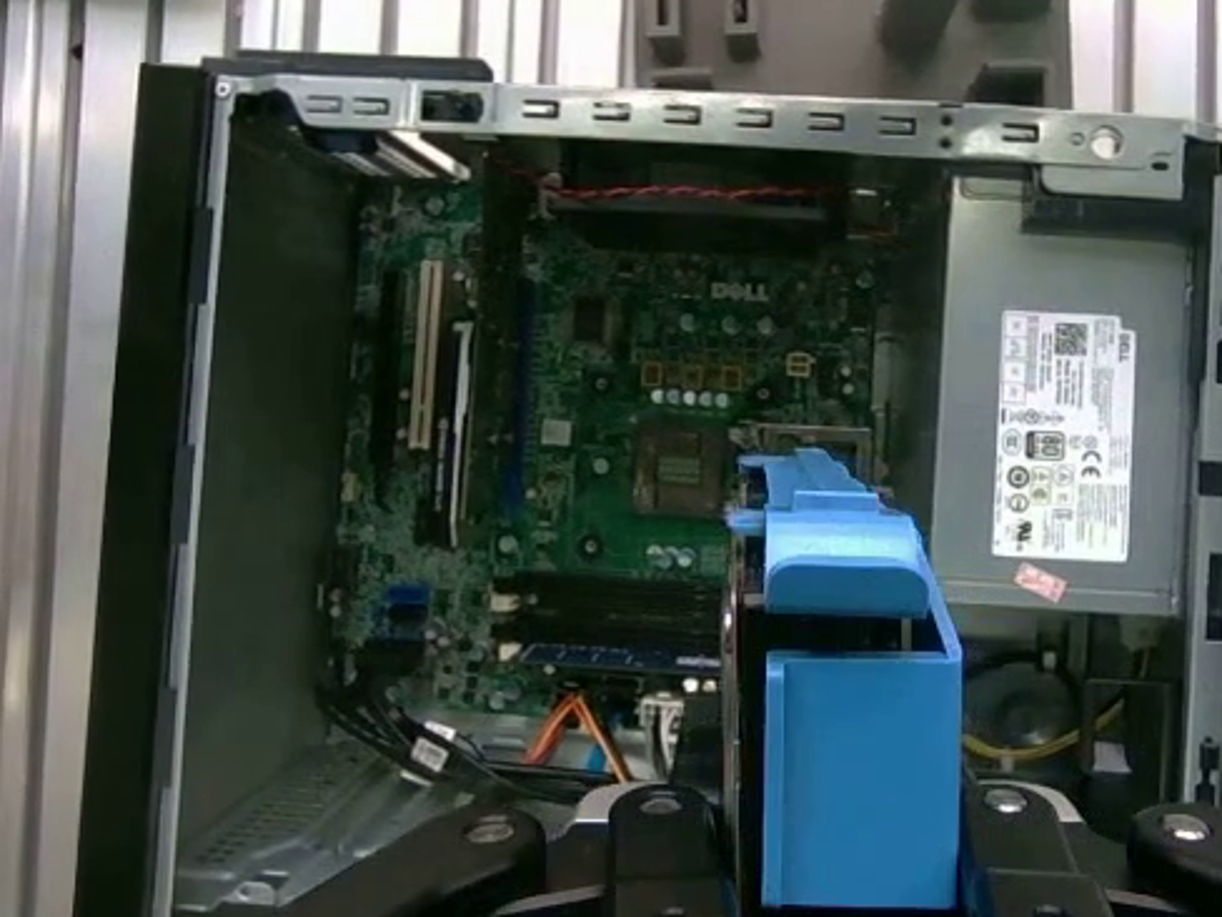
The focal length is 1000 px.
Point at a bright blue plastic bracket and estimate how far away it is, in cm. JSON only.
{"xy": [865, 725], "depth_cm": 10.9}
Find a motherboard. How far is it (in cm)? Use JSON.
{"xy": [559, 392], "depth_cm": 46.1}
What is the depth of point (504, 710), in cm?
45.6
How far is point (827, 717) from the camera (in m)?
0.109
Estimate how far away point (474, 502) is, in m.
0.400
